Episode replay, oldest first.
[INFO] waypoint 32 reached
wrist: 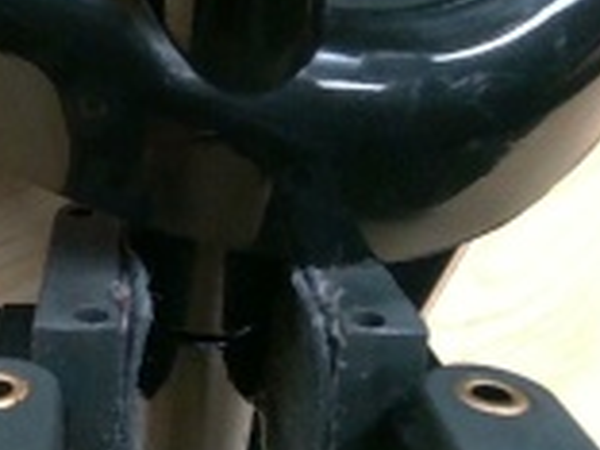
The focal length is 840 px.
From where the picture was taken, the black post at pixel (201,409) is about 93mm away.
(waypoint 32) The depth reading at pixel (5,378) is 70mm.
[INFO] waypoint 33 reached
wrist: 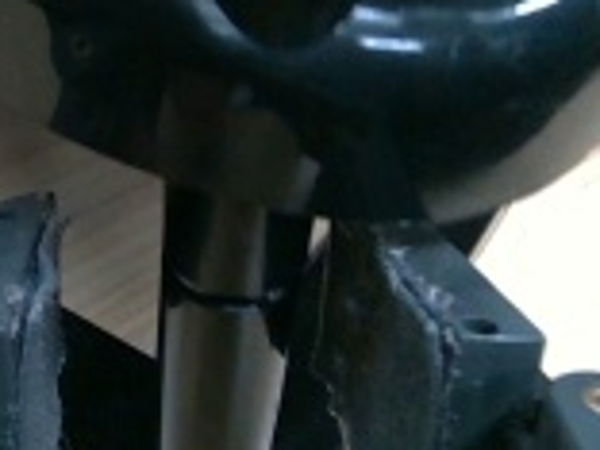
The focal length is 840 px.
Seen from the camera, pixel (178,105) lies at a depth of 72mm.
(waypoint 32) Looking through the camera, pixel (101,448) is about 76mm away.
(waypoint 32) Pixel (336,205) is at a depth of 83mm.
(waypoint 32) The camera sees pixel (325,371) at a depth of 78mm.
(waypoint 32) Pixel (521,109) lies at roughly 88mm from the camera.
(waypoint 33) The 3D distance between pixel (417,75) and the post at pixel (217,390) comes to 40mm.
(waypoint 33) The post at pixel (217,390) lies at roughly 93mm from the camera.
